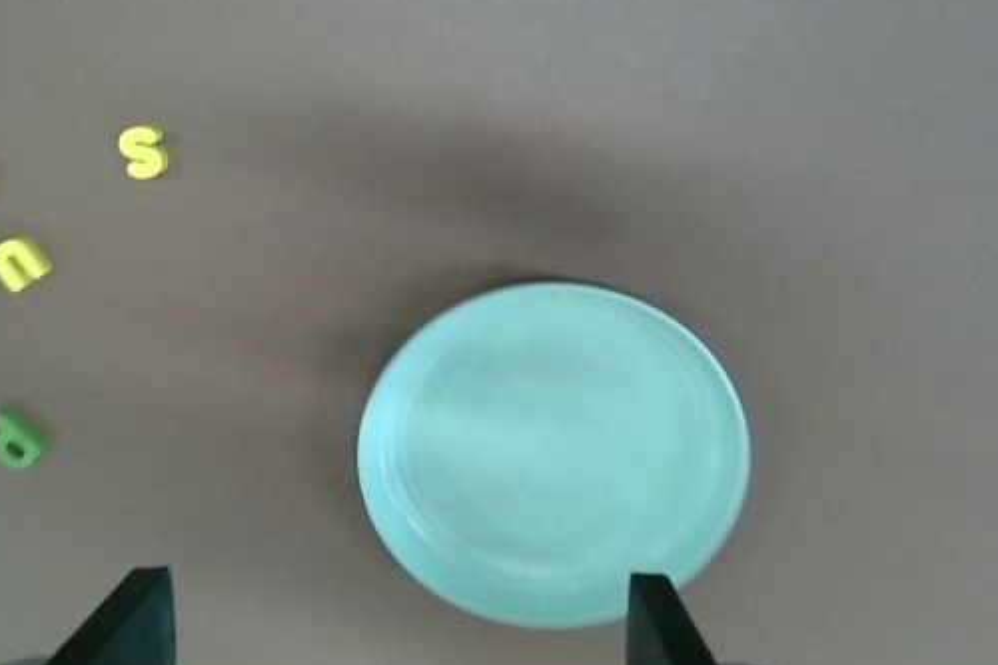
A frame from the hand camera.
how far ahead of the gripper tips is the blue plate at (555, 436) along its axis 24.8cm.
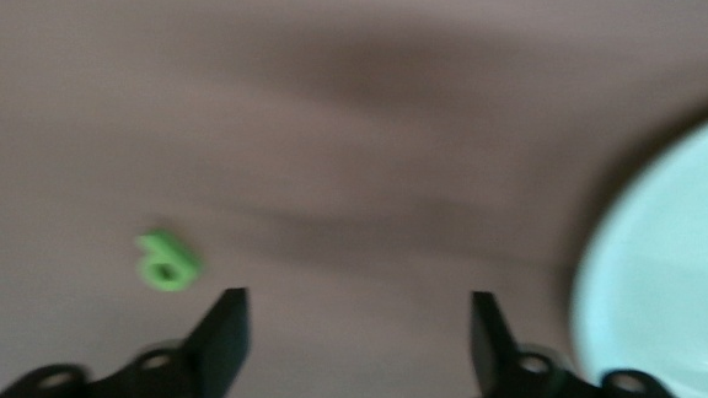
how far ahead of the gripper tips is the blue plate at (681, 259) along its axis 4.8cm.
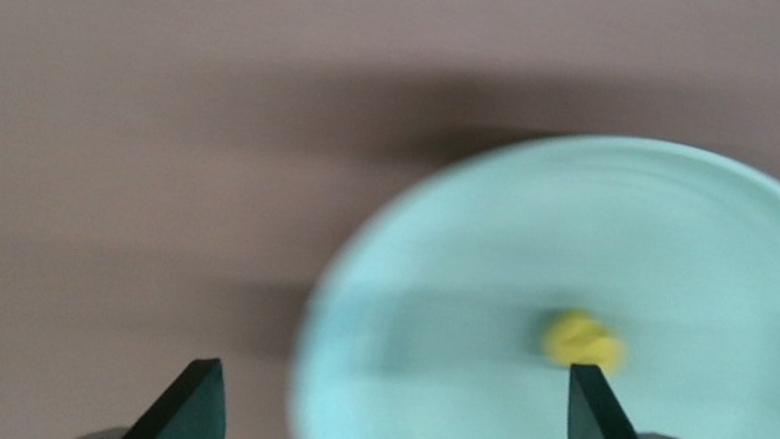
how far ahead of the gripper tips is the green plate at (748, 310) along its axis 3.9cm.
